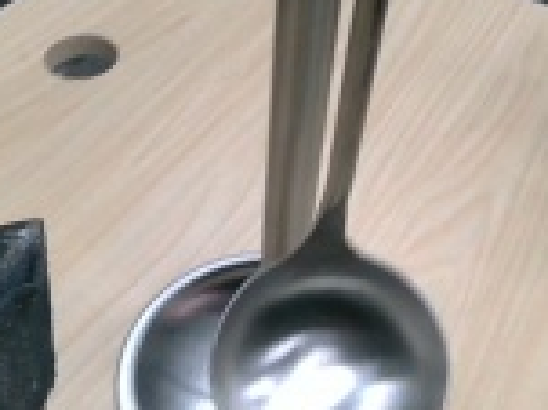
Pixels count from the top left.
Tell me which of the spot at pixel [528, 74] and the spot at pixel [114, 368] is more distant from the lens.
the spot at pixel [528, 74]
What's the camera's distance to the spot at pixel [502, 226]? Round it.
0.45 meters
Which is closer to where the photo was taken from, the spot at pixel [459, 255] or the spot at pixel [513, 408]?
the spot at pixel [513, 408]
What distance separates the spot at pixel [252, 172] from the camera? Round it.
0.47 meters
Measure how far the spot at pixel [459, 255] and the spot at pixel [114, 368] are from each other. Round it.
0.19 meters
